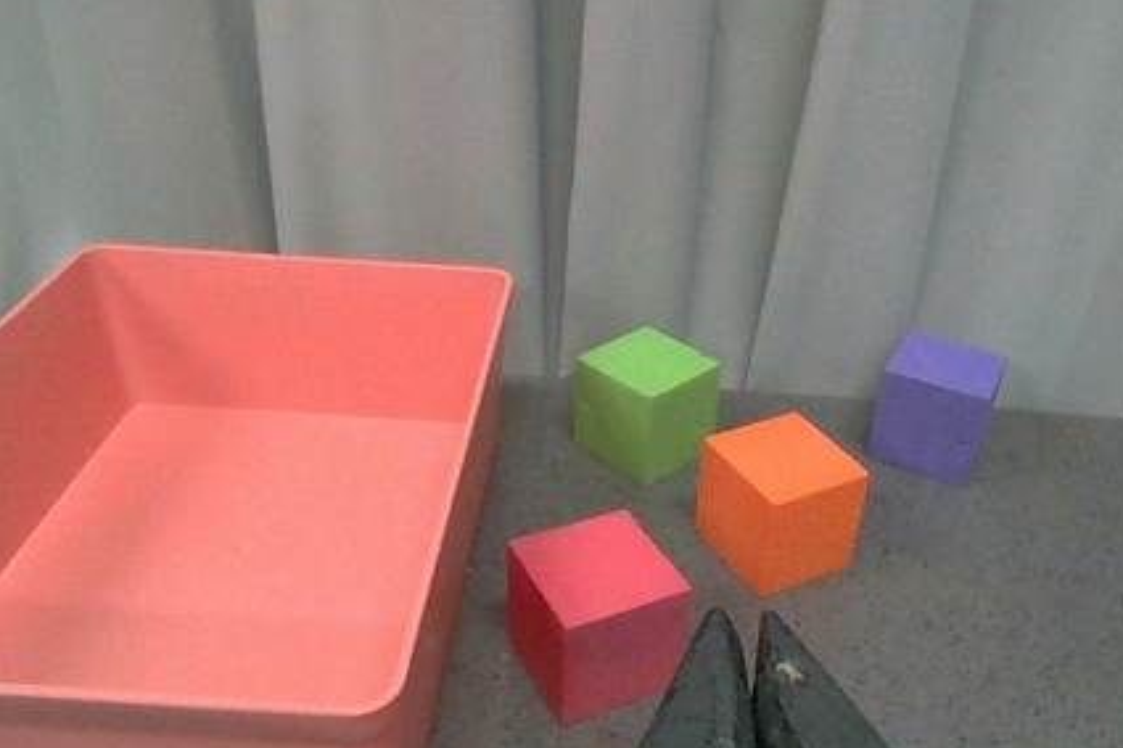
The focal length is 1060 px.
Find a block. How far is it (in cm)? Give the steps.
Pixel: (780, 492)
Edge pixels: (757, 423), (809, 581)
Size in the image = sqrt((809 - 757)**2 + (581 - 423)**2) = 166 px
Physical size ~ 8.6 cm
Distance from the camera = focal length * physical size / size in the image = 1060 * 8.6 / 166 = 54.9 cm
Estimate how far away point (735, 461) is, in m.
0.528
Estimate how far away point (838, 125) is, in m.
0.603
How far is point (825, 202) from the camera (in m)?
0.630
